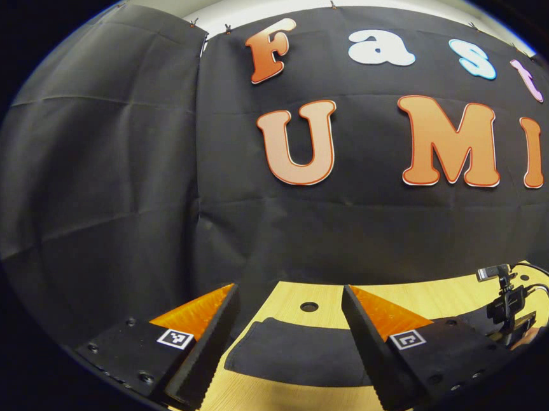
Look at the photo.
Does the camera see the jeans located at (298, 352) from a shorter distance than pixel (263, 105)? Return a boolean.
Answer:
True
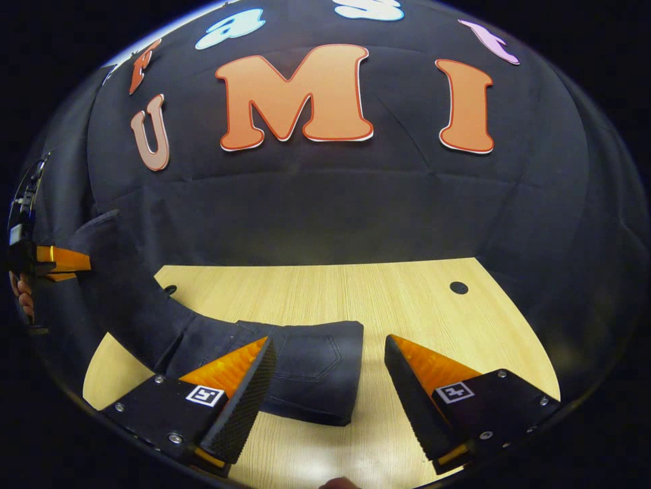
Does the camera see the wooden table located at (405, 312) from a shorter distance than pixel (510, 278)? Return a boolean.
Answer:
True
